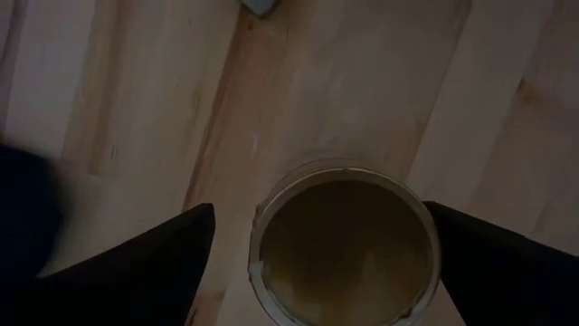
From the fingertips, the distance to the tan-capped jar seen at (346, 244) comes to 0.02 metres.
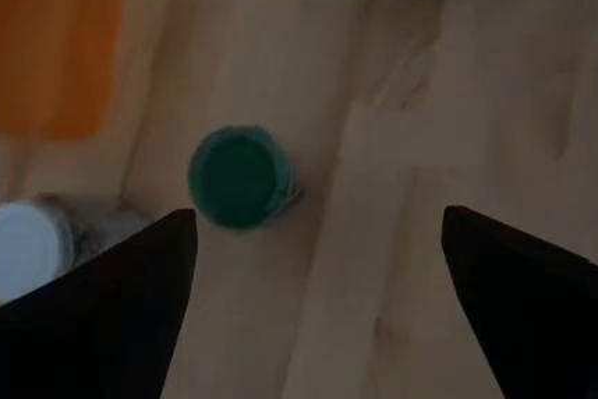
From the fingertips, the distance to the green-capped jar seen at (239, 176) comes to 0.09 metres.
